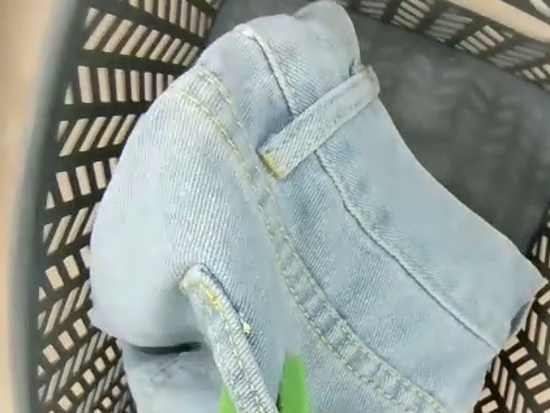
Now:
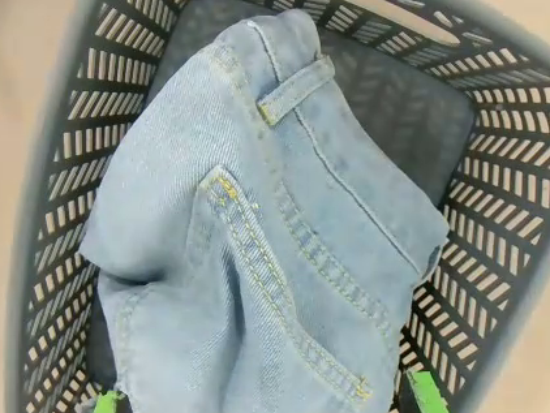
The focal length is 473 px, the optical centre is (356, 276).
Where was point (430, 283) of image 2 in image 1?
[524, 333]
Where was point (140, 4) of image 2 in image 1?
[151, 6]
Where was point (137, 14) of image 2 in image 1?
[150, 19]
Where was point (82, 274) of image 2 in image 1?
hidden
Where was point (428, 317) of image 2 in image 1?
[520, 375]
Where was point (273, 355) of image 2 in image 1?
out of view
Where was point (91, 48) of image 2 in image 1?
[82, 66]
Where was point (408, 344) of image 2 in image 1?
[495, 404]
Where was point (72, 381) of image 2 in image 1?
out of view
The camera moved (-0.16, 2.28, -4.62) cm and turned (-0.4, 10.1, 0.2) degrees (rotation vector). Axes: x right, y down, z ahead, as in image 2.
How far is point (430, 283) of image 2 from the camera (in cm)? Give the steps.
In image 1: (524, 333)
Lens distortion: too large to triangulate
Depth by eye ≈ 28.9 cm
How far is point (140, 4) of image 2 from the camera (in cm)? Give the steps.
In image 1: (151, 6)
Lens distortion: too large to triangulate
Depth by eye ≈ 17.1 cm
